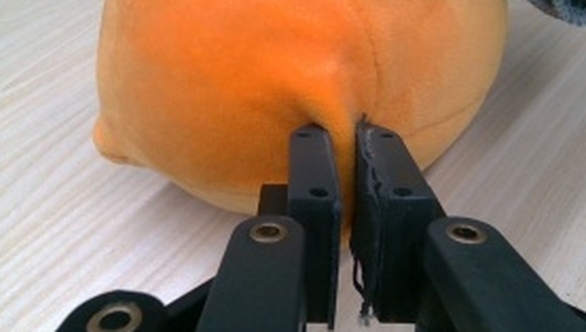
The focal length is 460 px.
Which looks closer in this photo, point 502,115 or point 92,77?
point 502,115

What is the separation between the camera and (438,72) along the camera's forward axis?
119 mm

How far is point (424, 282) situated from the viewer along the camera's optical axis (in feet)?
0.261

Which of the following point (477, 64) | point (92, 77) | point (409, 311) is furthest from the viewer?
point (92, 77)

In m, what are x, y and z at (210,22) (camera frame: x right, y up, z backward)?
(-0.018, 0.031, -0.099)

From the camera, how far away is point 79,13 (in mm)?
295

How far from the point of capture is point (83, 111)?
0.233m

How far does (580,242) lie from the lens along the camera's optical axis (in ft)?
0.499

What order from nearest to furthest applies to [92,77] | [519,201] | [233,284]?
1. [233,284]
2. [519,201]
3. [92,77]

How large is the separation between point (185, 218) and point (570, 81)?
6.87 inches

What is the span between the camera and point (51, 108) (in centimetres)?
23.7

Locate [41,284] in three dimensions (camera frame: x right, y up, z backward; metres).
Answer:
(-0.093, -0.044, -0.173)

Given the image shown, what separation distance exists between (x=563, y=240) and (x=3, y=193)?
22.5 centimetres

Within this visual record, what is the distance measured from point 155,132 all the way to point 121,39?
26mm

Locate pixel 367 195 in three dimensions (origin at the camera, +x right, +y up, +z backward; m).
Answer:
(0.014, -0.006, -0.088)

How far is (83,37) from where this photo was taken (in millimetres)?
277

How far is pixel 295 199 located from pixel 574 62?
187mm

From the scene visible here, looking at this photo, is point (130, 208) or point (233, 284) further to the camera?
point (130, 208)

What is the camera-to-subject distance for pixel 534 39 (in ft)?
0.710

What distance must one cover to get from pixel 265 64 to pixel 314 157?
0.024 metres

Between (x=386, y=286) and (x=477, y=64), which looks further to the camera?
(x=477, y=64)

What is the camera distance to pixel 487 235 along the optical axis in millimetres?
72

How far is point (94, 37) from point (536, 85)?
24.4 cm
